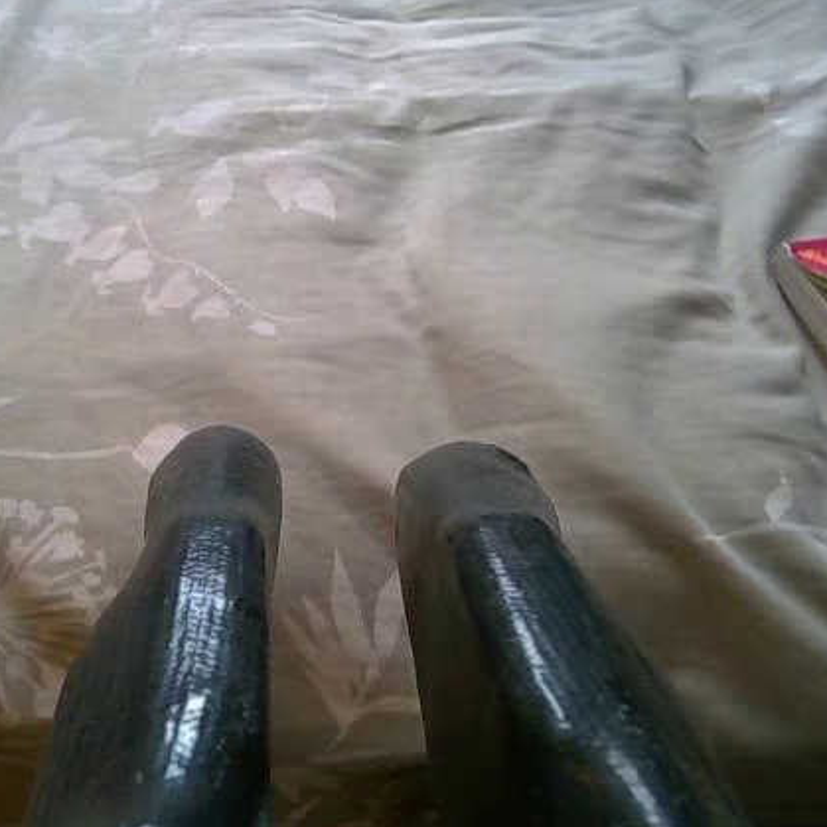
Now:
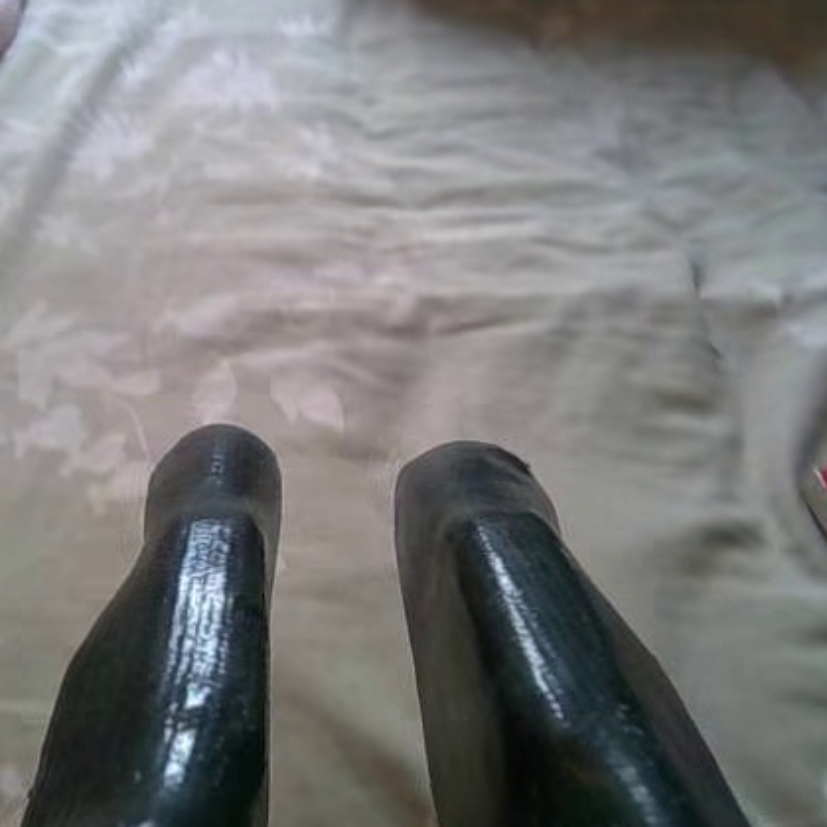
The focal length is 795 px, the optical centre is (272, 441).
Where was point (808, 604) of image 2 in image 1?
[767, 361]
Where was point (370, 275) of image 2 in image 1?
[363, 81]
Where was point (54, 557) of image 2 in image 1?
[61, 330]
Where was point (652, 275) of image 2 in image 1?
[642, 74]
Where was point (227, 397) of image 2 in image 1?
[224, 192]
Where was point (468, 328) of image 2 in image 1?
[458, 127]
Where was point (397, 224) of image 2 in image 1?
[391, 34]
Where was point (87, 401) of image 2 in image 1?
[88, 199]
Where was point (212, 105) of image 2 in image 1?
out of view
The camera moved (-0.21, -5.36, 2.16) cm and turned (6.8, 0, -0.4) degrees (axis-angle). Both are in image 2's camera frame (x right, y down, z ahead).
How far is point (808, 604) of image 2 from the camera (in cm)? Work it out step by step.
In image 1: (767, 361)
Lens distortion: too large to triangulate
Depth by eye ≈ 29.0 cm
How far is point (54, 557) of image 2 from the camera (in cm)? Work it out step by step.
In image 1: (61, 330)
Lens distortion: small
Without the rotation = (61, 330) rotated by (-6.8, 0, 0.4) degrees = (63, 424)
Parallax in y = 424 - 557 = -133 px
Pixels from centre = 424 - 441 = -17 px
Depth = (focal length · move down - pixels from centre · move ahead) / parallax = (795 · (-5.36) - (-17) · 2.16) / (-133) = (-4261.2 - (-36.72)) / (-133) = -4224.48 / (-133) = 31.8 cm
